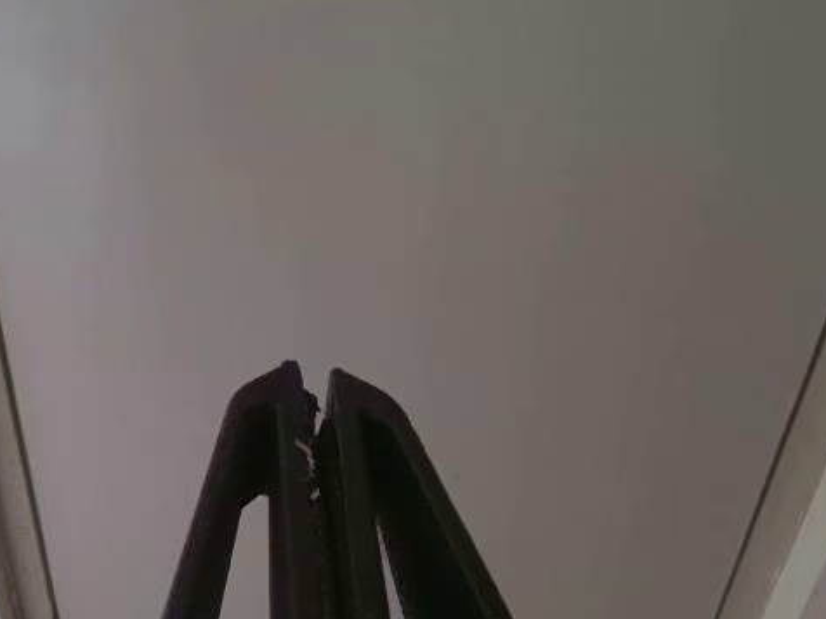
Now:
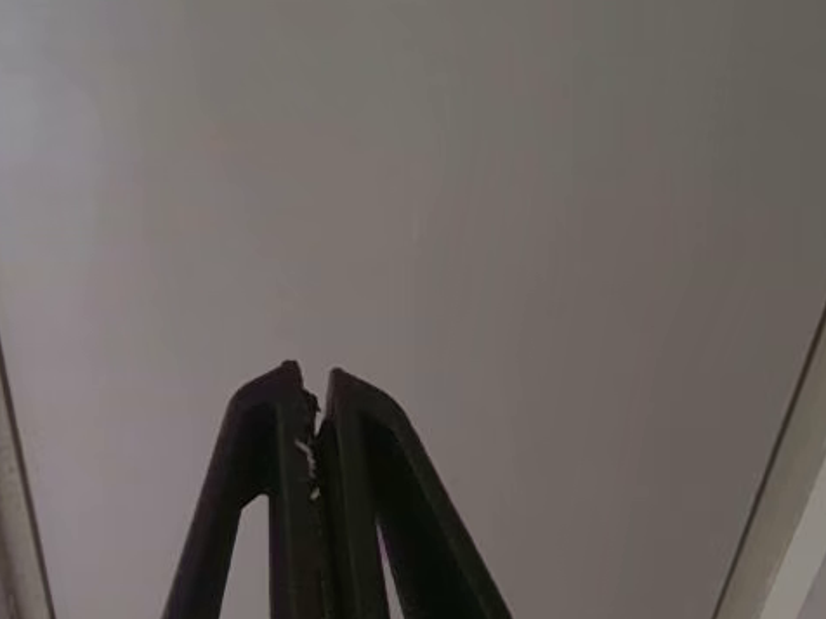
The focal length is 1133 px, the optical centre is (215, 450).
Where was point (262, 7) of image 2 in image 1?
[267, 0]
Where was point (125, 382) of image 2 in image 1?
[128, 377]
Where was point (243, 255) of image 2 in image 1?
[247, 250]
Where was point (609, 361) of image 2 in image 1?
[614, 357]
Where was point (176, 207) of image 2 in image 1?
[179, 201]
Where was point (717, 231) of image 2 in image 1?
[724, 226]
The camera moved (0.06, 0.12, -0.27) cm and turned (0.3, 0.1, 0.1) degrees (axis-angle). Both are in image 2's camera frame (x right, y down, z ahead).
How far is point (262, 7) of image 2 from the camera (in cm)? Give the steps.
Same point in image 1: (267, 0)
Lens distortion: small
Corrected for the turn = (267, 0) rotated by (-0.3, -0.1, -0.1) degrees = (264, 7)
Shift in x = 264 - 262 = 2 px, too small to triangulate
Estimated depth ≈ 57.0 cm
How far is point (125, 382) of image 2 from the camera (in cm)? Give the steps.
Same point in image 1: (128, 377)
Lens distortion: small
Corrected for the turn = (128, 377) rotated by (-0.3, -0.1, -0.1) degrees = (126, 383)
Shift in x = 126 - 125 = 1 px, too small to triangulate
Estimated depth ≈ 73.1 cm
